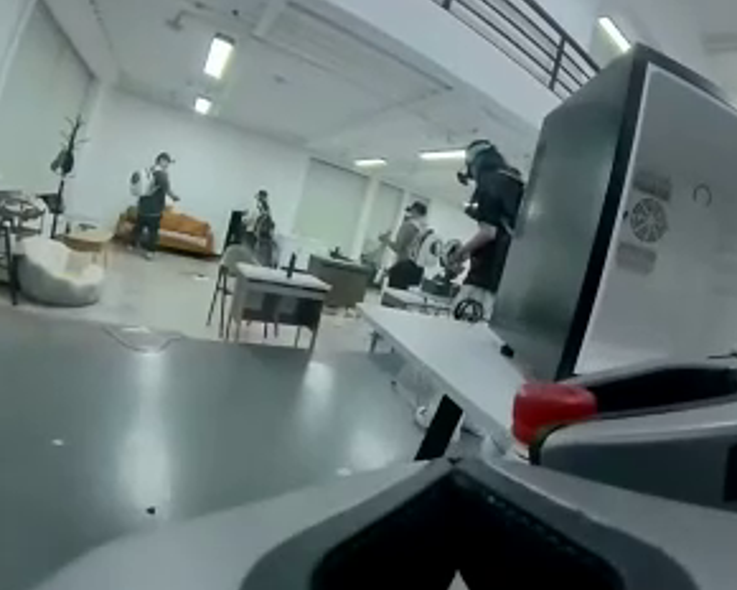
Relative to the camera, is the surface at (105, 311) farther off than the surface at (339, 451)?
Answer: yes
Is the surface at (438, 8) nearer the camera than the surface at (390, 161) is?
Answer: yes
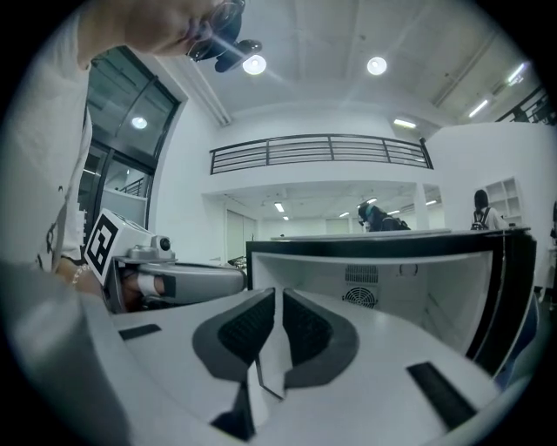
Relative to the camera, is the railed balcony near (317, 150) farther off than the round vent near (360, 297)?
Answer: yes
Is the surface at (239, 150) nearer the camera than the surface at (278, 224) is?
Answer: yes
